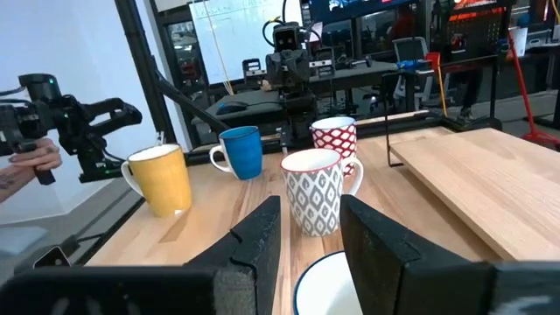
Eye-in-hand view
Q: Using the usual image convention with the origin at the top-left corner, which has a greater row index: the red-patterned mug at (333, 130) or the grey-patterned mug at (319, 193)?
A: the grey-patterned mug
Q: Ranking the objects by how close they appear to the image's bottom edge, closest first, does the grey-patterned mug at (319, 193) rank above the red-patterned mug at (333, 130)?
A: yes
